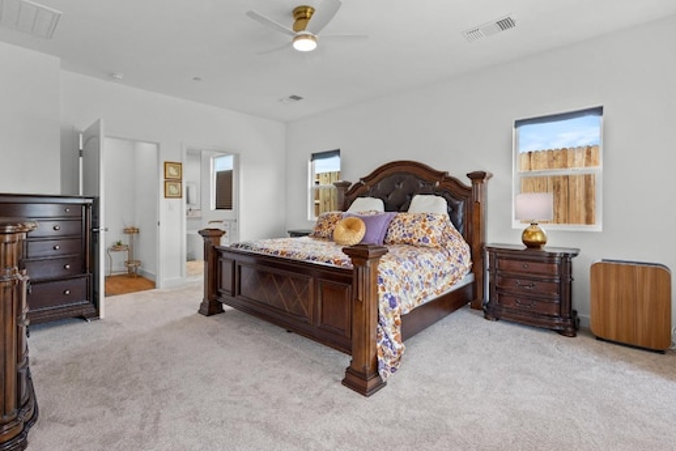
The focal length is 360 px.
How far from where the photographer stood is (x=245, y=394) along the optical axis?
2.23m

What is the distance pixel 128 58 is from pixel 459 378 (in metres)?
4.27

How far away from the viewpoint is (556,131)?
387 centimetres

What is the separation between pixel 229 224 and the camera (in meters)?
7.26

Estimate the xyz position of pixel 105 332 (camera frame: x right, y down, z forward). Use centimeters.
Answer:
(-215, 98, 321)

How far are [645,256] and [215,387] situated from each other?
374 centimetres

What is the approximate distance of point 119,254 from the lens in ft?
20.1

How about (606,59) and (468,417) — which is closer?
(468,417)

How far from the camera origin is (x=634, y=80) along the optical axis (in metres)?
3.39

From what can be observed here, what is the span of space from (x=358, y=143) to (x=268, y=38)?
246 centimetres

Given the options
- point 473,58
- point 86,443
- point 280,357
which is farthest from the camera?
point 473,58

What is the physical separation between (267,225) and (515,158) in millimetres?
4053

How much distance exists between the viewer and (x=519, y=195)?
3.68 metres

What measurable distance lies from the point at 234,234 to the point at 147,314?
2552 mm

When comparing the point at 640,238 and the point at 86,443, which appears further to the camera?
the point at 640,238

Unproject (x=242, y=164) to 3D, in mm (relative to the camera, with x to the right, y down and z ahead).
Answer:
(-1634, -1049, 5937)

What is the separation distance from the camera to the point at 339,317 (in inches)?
104

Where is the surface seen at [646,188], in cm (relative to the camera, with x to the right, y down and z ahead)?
(270, -34, 338)

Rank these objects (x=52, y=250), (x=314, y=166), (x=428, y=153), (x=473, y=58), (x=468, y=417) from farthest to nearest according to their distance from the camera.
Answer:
(x=314, y=166)
(x=428, y=153)
(x=473, y=58)
(x=52, y=250)
(x=468, y=417)

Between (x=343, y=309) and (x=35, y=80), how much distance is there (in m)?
3.93

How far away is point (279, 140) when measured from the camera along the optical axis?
21.4 ft

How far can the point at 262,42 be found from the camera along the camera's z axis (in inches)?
132

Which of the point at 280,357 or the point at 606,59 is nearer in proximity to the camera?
the point at 280,357
